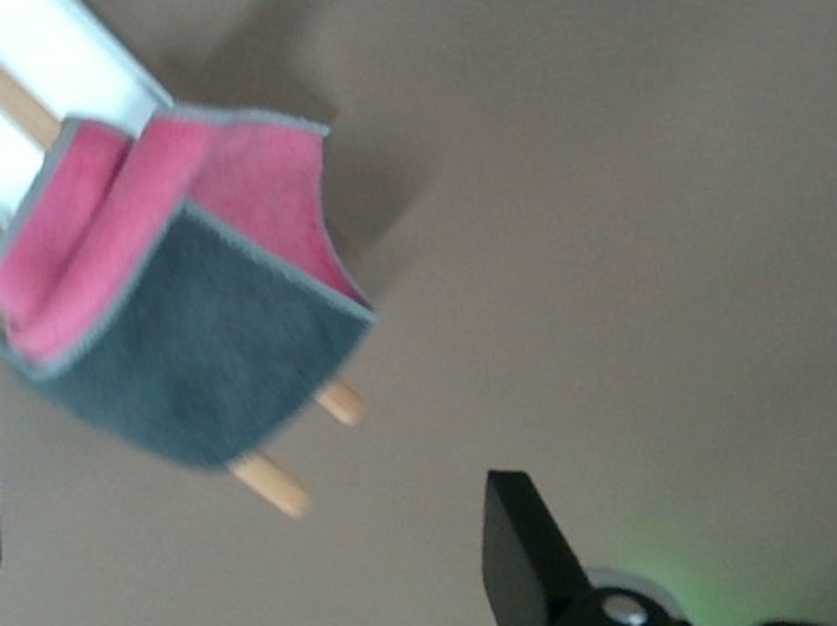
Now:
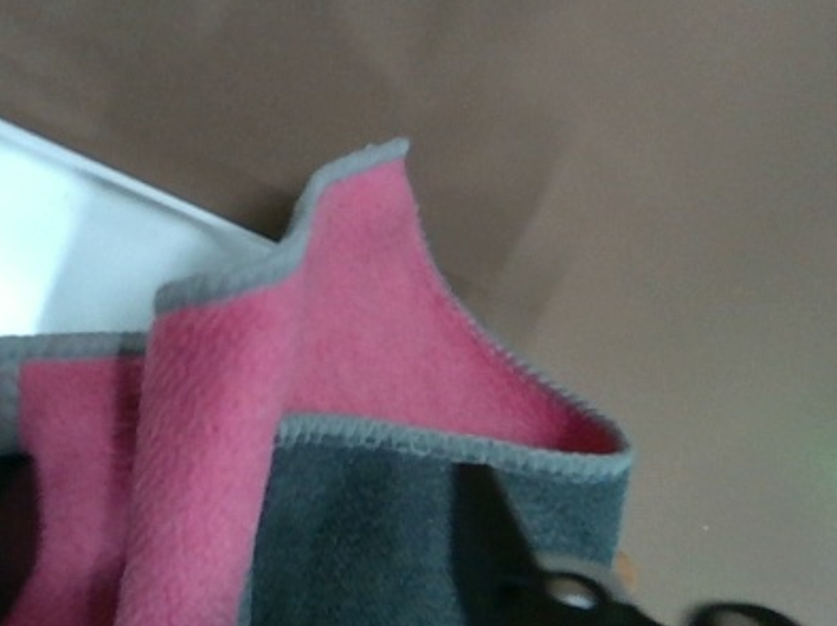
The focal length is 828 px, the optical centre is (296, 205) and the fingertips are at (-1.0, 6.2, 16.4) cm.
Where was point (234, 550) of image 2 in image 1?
[151, 230]
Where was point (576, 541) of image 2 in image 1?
[320, 337]
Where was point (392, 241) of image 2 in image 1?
[295, 173]
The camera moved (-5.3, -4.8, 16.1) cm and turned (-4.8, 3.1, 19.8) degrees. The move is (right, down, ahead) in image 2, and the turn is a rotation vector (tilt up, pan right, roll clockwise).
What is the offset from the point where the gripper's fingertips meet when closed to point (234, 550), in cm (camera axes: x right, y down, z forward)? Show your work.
Same point in image 1: (151, 230)
Lens distortion: small
Corrected for the turn = (151, 230) rotated by (4.8, -3.1, -19.8) degrees = (111, 218)
Parallax in y = 218 − 550 = -332 px
Pixels from centre = 218 − 205 = 13 px
Depth = (focal length × move down − pixels from centre × move ahead) ÷ parallax = (828 × (-4.8) − 13 × 16.1) ÷ (-332) = (-3974.4 − 209.3) ÷ (-332) = -4183.7 ÷ (-332) = 12.6 cm
Right of the camera = (x − centre x) × depth ÷ focal length = (234 − 296) × 12.6 ÷ 828 = -0.9 cm
Down from the camera = (y − centre y) × depth ÷ focal length = (550 − 205) × 12.6 ÷ 828 = 5.2 cm
From the fingertips = (right, down, depth) − fingertips = (-0.9, 5.2, 12.6) − (-1.0, 6.2, 16.4) = (0.1, -1.0, -3.8) cm
Would the fingertips close on that exact spot? maybe
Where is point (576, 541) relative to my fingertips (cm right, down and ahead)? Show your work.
Same point in image 1: (320, 337)
Lens distortion: small
Corrected for the turn = (320, 337) rotated by (4.8, -3.1, -19.8) degrees = (307, 260)
Parallax in y = 260 − 541 = -281 px
Pixels from centre = 260 − 205 = 55 px
Depth = (focal length × move down − pixels from centre × move ahead) ÷ parallax = (828 × (-4.8) − 55 × 16.1) ÷ (-281) = (-3974.4 − 885.5) ÷ (-281) = -4859.9 ÷ (-281) = 17.3 cm
Right of the camera = (x − centre x) × depth ÷ focal length = (576 − 296) × 17.3 ÷ 828 = 5.9 cm
Down from the camera = (y − centre y) × depth ÷ focal length = (541 − 205) × 17.3 ÷ 828 = 7.0 cm
From the fingertips = (right, down, depth) − fingertips = (5.9, 7.0, 17.3) − (-1.0, 6.2, 16.4) = (6.9, 0.8, 0.9) cm
Would the fingertips close on that exact spot? no
